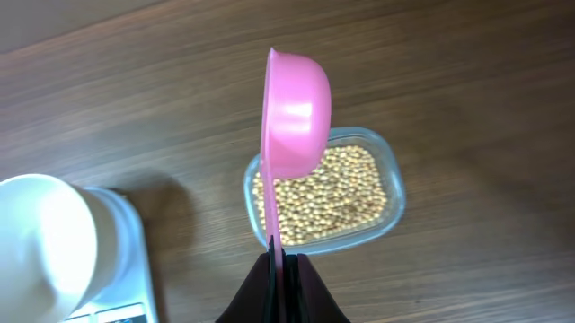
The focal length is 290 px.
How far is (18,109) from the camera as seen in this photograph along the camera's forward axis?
0.45 meters

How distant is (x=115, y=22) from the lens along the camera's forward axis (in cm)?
45.4

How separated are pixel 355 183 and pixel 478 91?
0.20 meters

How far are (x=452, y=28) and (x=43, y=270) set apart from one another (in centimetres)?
61.0

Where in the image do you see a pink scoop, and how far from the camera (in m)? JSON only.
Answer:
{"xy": [296, 99], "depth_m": 0.126}

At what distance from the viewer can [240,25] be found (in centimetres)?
42.4

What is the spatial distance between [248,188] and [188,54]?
244mm

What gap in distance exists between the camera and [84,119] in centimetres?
43.3

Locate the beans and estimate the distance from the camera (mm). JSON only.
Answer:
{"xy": [328, 194], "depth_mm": 325}

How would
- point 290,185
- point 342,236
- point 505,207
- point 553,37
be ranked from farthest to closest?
1. point 553,37
2. point 505,207
3. point 290,185
4. point 342,236

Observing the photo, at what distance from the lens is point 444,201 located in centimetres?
34.9

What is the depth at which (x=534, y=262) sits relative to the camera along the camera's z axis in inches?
12.87

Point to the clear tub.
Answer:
(397, 194)

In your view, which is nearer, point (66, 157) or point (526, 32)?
point (526, 32)

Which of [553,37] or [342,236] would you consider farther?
[553,37]

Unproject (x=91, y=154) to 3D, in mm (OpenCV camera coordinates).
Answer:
(-282, -9, 422)

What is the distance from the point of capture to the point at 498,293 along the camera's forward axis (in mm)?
327

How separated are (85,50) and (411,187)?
52.0 cm

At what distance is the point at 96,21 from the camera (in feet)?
1.49

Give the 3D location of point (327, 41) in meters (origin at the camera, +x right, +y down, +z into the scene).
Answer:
(0.060, -0.166, 0.403)
